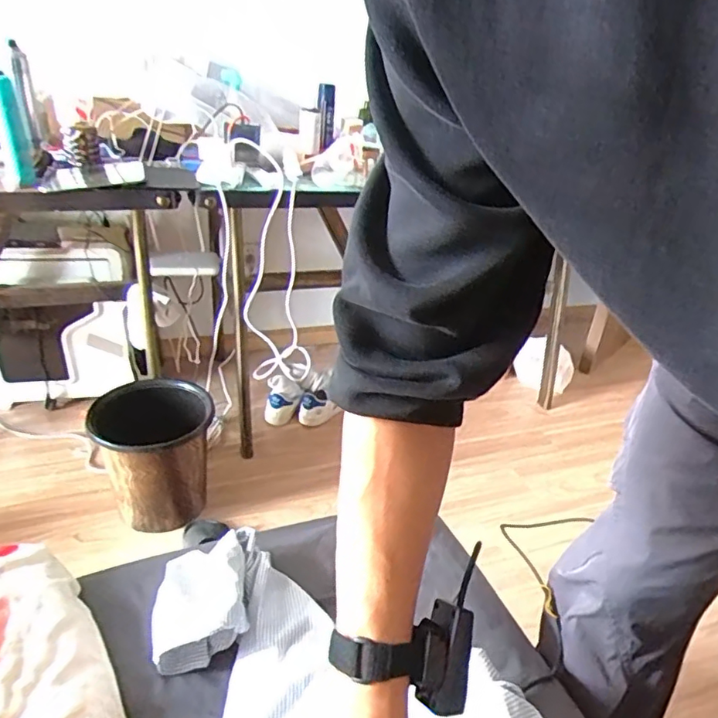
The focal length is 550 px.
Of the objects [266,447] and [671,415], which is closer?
[671,415]

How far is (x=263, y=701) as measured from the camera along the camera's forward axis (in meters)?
0.520

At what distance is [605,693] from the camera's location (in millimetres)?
629

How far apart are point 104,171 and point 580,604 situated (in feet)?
3.748

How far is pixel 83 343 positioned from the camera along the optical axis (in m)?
1.557

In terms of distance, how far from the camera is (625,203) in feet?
0.799

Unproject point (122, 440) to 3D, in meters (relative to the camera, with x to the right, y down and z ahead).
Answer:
(-0.513, 0.176, 1.194)

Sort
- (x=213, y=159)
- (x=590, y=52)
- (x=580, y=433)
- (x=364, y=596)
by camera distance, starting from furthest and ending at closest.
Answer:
(x=580, y=433) > (x=213, y=159) > (x=364, y=596) > (x=590, y=52)

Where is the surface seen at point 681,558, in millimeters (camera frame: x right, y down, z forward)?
(317, 196, 541)

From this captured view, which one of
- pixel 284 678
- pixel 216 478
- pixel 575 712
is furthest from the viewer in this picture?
pixel 216 478

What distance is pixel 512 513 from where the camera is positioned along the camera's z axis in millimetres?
1475

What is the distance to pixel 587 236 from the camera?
10.29 inches

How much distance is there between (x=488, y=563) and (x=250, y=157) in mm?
1101

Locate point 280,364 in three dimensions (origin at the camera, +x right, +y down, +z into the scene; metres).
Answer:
(-0.202, 0.014, 1.426)

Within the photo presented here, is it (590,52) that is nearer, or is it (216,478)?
(590,52)

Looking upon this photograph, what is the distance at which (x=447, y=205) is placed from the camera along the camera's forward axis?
0.303m

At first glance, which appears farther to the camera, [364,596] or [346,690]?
[346,690]

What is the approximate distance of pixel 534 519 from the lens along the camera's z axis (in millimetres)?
1455

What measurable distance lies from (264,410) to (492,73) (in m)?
1.491

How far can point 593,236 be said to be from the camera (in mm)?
260

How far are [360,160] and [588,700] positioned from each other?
1.164 meters

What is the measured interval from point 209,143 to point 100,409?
0.628 meters

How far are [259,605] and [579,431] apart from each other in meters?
1.434
